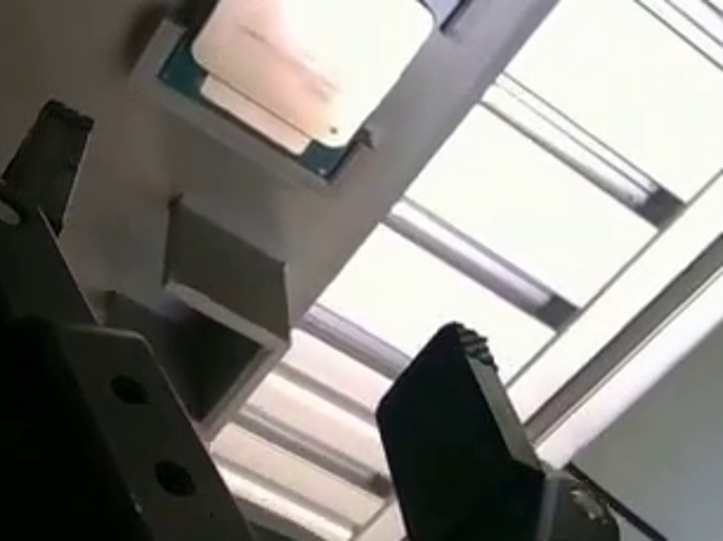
Say the depth of pixel (447, 161). Measure in inches. Round it.
10
Quick check: how far is pixel (176, 142) from the cpu at (305, 29) in inches? Round it.
2
Depth-wise, which is further back, pixel (658, 350) or the cpu at (305, 29)?
pixel (658, 350)
So how far away from us is pixel (176, 142) in this picture in inches? Round it.
9
How far is it from pixel (580, 223) over to pixel (381, 114) in inches? Round it.
3
How much distance separates the camera from pixel (461, 121) in inches? Round it.
9
Give the depth of pixel (580, 223) relative to the camera. Measure in inches. Round it.
10
What depth does the camera see pixel (381, 114) at in inches? Round it.
9
